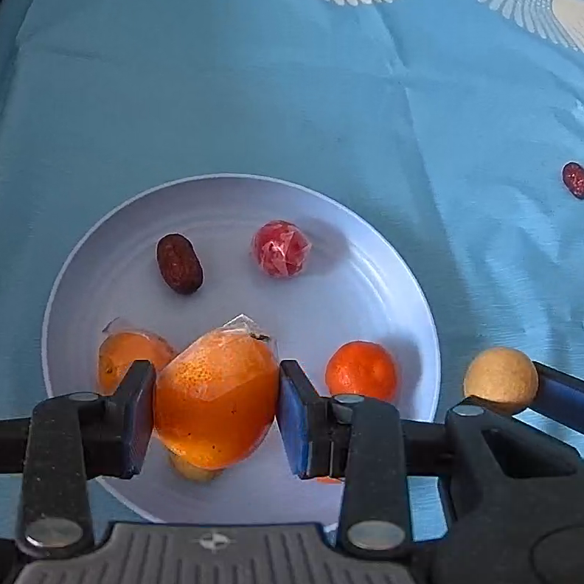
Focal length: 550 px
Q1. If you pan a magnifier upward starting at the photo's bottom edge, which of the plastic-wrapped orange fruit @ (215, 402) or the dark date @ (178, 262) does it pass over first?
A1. The plastic-wrapped orange fruit

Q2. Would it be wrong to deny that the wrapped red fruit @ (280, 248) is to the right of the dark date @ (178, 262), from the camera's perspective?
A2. Yes

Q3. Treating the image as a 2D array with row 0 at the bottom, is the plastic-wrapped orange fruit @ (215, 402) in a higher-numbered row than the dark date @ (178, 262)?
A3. No

